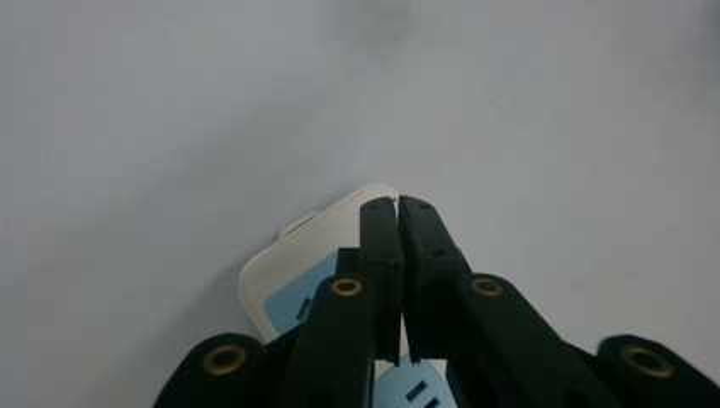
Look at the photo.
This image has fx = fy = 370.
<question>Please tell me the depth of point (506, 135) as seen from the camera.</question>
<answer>199 mm</answer>
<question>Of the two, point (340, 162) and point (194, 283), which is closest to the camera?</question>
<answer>Point (194, 283)</answer>
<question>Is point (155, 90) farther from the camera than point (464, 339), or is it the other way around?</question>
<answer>Point (155, 90)</answer>
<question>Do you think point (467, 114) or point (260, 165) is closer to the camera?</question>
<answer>Point (260, 165)</answer>
